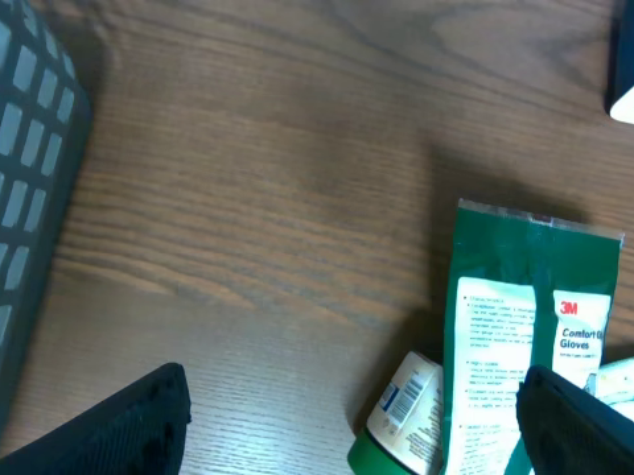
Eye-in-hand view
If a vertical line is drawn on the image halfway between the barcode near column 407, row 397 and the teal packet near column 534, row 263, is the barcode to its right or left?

left

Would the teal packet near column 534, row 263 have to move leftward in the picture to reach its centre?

yes

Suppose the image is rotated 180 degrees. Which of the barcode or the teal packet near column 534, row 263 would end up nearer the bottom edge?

the teal packet

